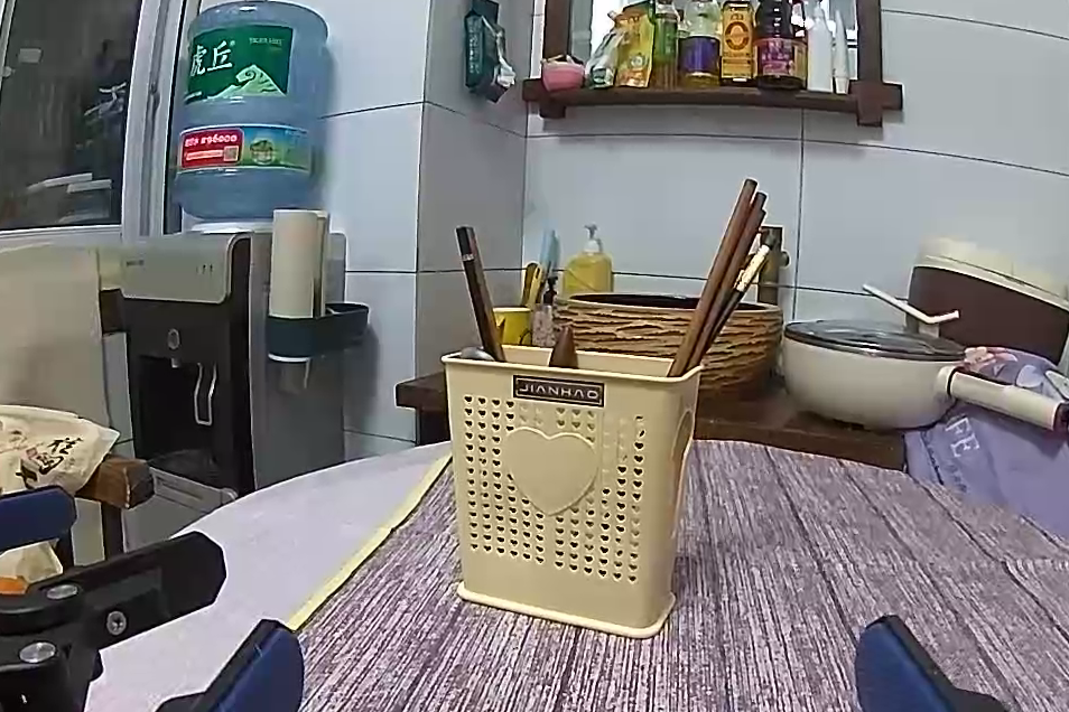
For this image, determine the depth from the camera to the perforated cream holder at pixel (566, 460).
It's roughly 38.2 centimeters from the lens.
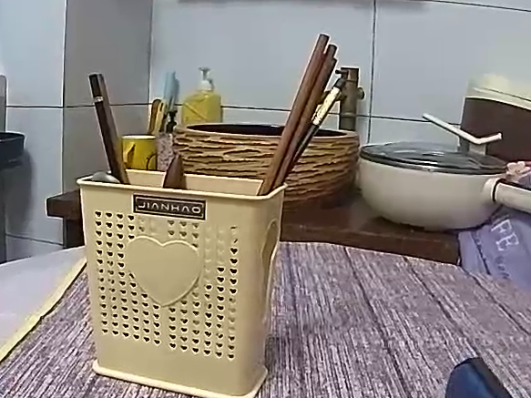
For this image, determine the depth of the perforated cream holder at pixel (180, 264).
It's roughly 38.3 centimeters from the lens.
